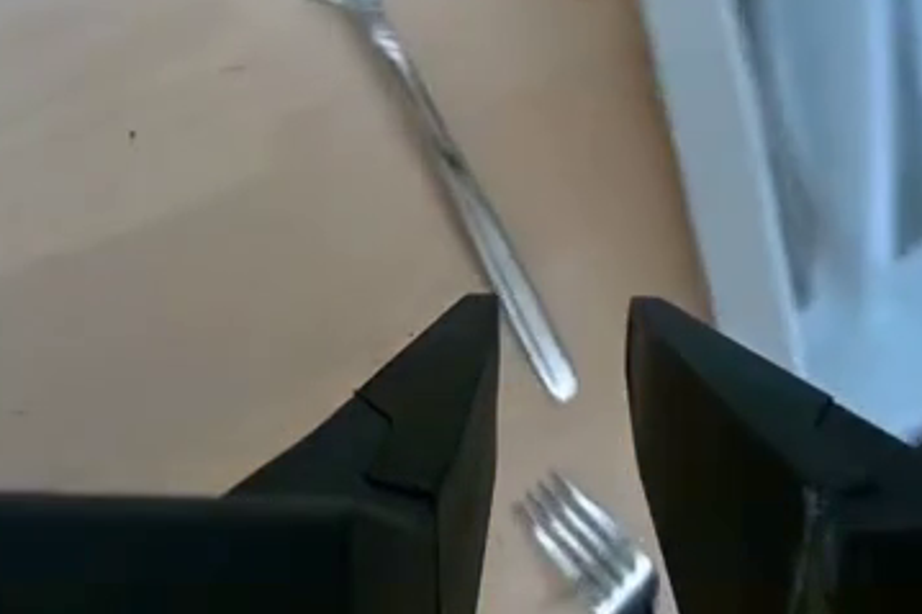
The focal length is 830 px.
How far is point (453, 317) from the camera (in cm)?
9.8
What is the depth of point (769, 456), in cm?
6.4
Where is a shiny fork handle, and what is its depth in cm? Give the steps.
Pixel: (491, 245)
Edge pixels: (374, 13), (568, 398)
Size in pixels = sqrt((568 - 374)^2 + (398 - 13)^2) = 431 px
Physical size ≈ 11.6 cm
Depth = focal length * physical size / size in pixels = 830 * 11.6 / 431 = 22.3 cm
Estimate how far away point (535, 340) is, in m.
0.224
